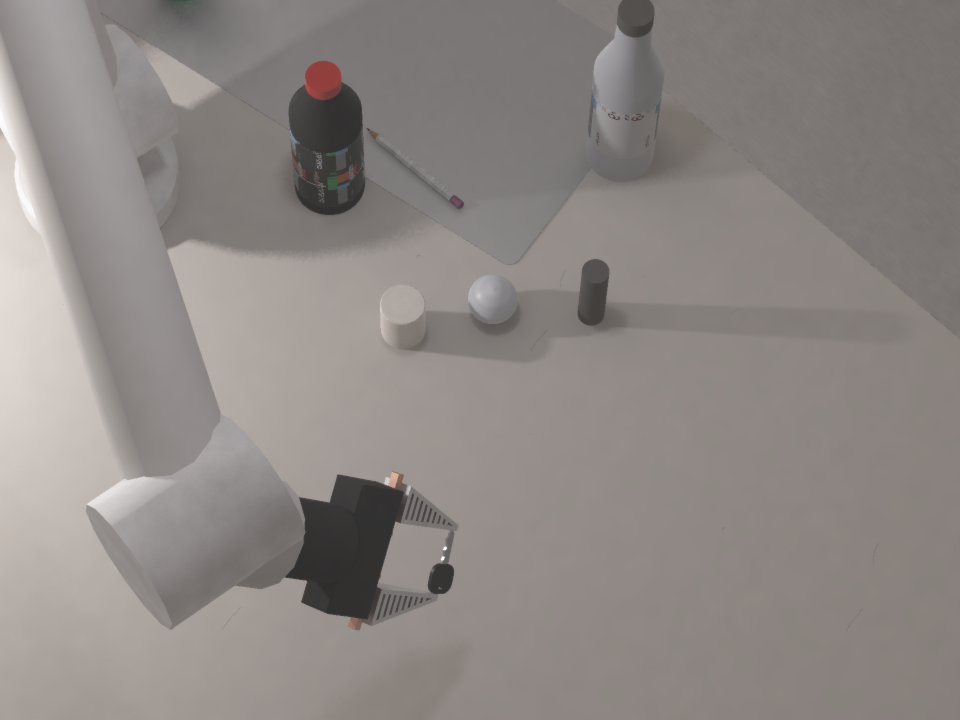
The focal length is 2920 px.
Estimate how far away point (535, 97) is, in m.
2.619
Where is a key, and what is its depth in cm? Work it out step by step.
Position in the image: (442, 570)
Opposite edges: (438, 593), (450, 530)
Size in pixels = sqrt((450 - 438)**2 + (593 - 530)**2) = 64 px
Actual size ~ 5.2 cm
Distance from the camera = focal length * actual size / size in pixels = 2920 * 5.2 / 64 = 237.2 cm
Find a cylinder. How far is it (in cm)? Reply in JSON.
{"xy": [593, 292], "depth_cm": 246.5}
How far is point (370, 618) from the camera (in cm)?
224.2
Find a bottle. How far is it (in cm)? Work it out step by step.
Position in the image: (327, 141)
Opposite edges: (291, 139), (362, 136)
Size in pixels = sqrt((362 - 291)**2 + (139 - 136)**2) = 71 px
Actual size ~ 6.1 cm
Distance from the camera = focal length * actual size / size in pixels = 2920 * 6.1 / 71 = 250.9 cm
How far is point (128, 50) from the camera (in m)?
2.430
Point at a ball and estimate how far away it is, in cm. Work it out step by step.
Position in the image: (492, 299)
Opposite edges: (468, 299), (517, 299)
Size in pixels = 517 - 468 = 49 px
Actual size ~ 4.2 cm
Distance from the camera = focal length * actual size / size in pixels = 2920 * 4.2 / 49 = 250.3 cm
